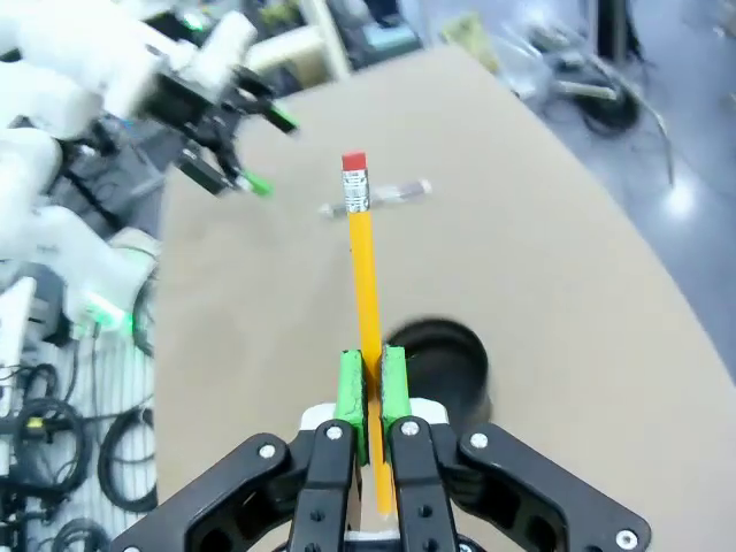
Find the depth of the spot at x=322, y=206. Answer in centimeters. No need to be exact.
The distance between the lens and the spot at x=322, y=206 is 53 cm.
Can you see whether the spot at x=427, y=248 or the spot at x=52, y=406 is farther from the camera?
Looking at the spot at x=427, y=248 and the spot at x=52, y=406, the one further back is the spot at x=52, y=406.
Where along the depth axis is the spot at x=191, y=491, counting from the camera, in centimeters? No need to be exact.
The depth of the spot at x=191, y=491 is 8 cm.
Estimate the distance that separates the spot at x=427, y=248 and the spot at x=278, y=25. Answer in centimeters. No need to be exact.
The actual distance between the spot at x=427, y=248 and the spot at x=278, y=25 is close to 356 cm.
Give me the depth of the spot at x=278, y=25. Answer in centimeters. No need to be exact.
The distance from the camera to the spot at x=278, y=25 is 310 cm.
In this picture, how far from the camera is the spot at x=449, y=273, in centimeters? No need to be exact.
Along the camera's viewing axis, the spot at x=449, y=273 is 43 cm out.
